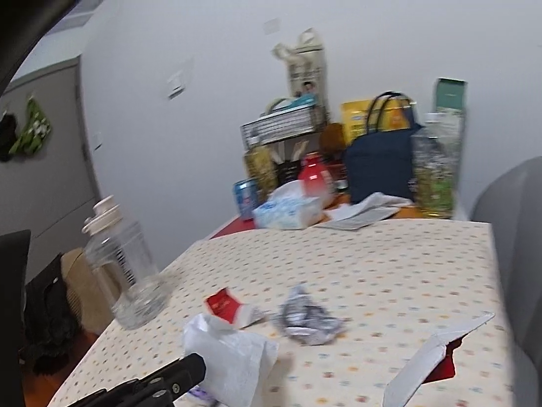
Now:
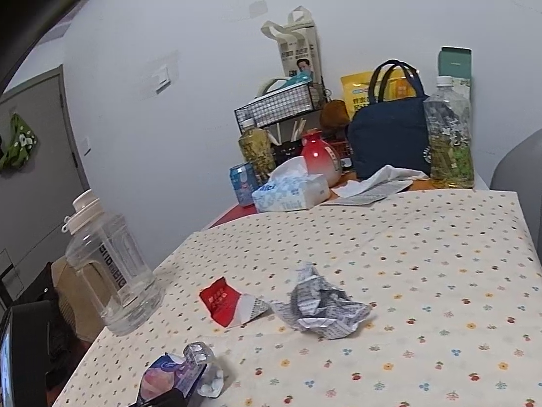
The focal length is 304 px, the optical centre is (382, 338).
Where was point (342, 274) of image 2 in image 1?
[326, 292]
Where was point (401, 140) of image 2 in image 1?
[391, 169]
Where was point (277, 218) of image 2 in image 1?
[274, 236]
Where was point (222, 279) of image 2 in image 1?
[225, 289]
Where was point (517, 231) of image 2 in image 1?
[483, 261]
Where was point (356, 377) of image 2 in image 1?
[328, 375]
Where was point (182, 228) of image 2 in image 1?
[183, 232]
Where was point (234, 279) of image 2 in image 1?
[234, 289]
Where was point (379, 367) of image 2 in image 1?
[346, 369]
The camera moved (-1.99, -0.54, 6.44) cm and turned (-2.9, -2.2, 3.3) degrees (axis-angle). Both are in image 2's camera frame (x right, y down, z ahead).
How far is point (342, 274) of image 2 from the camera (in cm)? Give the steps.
Match in image 1: (326, 292)
Lens distortion: small
Without the rotation = (326, 292) rotated by (2.9, 2.2, -3.3) degrees = (335, 279)
Disparity in x = 335 − 342 = -7 px, too small to triangulate
Depth ≈ 33.8 cm
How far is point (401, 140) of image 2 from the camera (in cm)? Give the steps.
Match in image 1: (391, 169)
Lens distortion: too large to triangulate
Depth ≈ 53.1 cm
